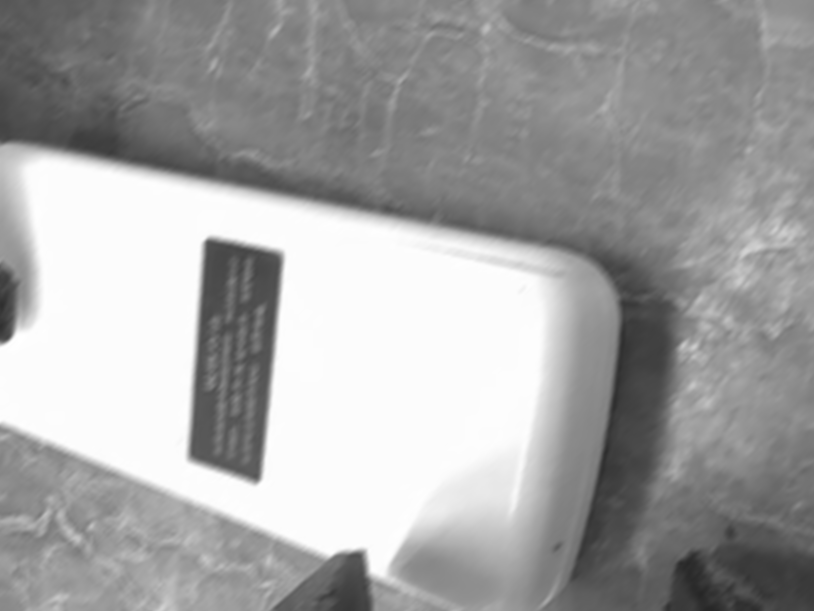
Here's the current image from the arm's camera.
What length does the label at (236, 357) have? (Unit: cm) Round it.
Approx. 4 centimetres

